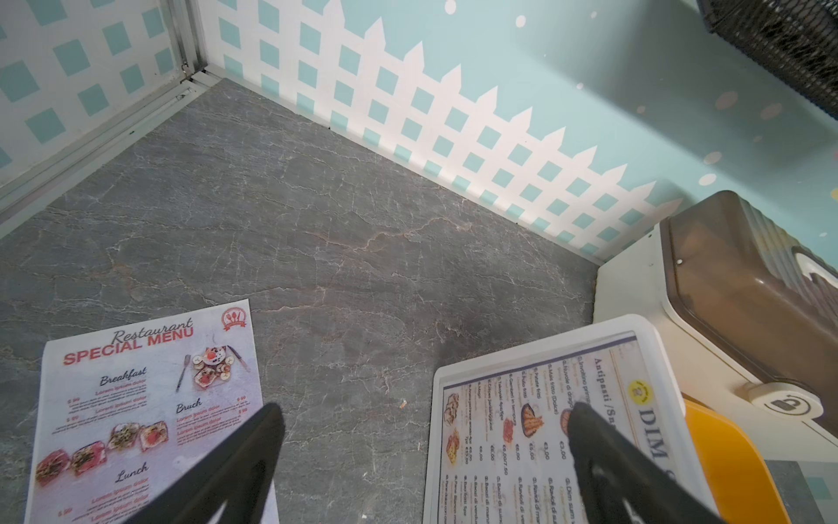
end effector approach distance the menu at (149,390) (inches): 4.2
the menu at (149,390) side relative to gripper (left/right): left
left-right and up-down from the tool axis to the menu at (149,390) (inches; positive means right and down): -8.9, 4.5
